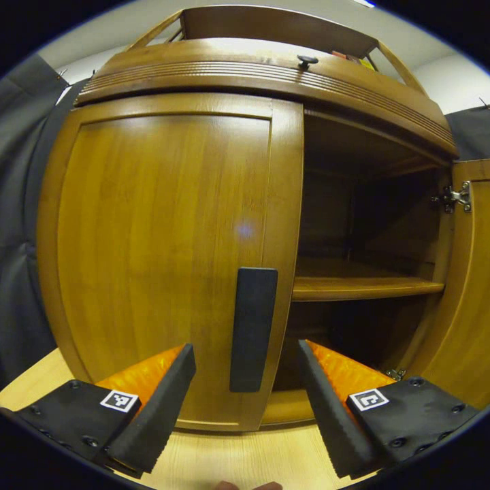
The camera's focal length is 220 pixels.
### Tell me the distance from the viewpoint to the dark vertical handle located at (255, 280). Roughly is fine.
That's 17 centimeters.

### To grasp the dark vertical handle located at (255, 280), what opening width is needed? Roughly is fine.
The dark vertical handle located at (255, 280): about 3 centimeters.

